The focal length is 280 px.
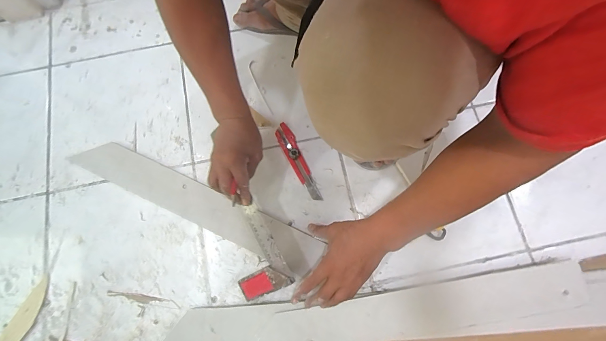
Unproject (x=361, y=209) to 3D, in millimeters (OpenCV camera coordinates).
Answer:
(114, 75, 538)

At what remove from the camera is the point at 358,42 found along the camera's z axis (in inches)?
7.45

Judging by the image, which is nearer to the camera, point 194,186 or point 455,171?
point 455,171

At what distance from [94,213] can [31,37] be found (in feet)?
1.483

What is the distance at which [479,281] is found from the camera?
1.523 ft

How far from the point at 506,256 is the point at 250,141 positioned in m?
0.509

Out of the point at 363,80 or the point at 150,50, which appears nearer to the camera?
the point at 363,80

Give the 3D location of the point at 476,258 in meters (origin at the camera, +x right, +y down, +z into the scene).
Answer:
(0.317, 0.162, 0.508)

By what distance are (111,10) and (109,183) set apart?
1.392 feet

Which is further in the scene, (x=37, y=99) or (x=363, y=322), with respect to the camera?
(x=37, y=99)

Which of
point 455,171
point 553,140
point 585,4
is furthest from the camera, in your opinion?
point 455,171

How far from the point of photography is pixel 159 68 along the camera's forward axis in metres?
0.613

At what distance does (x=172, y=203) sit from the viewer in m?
0.546

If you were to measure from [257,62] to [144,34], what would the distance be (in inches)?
10.71

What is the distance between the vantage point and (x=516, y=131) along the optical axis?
267 millimetres

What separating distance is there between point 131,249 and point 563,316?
749 millimetres

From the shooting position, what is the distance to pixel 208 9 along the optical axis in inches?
14.06

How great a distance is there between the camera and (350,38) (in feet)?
0.628

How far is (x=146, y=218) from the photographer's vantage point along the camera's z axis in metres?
0.540

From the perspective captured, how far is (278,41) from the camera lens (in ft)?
2.058

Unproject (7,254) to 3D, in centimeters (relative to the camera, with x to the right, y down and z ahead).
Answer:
(-54.8, 15.5, 51.6)

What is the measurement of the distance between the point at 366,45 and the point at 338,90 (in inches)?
1.36

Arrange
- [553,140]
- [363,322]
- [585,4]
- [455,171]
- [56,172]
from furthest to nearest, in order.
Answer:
[56,172] → [363,322] → [455,171] → [553,140] → [585,4]
